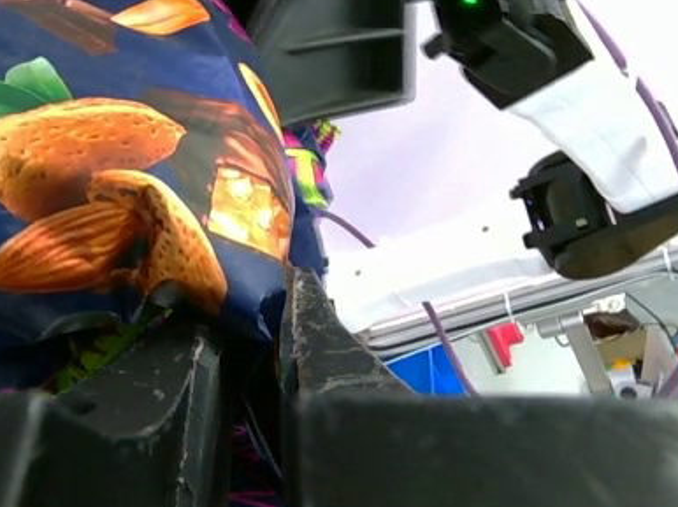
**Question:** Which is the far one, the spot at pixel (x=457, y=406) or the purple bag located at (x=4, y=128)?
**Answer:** the purple bag located at (x=4, y=128)

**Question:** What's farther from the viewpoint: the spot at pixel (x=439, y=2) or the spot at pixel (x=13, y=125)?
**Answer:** the spot at pixel (x=439, y=2)

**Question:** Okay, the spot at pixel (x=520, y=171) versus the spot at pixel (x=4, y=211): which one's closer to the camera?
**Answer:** the spot at pixel (x=4, y=211)

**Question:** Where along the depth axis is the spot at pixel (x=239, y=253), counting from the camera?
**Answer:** 11.2 cm

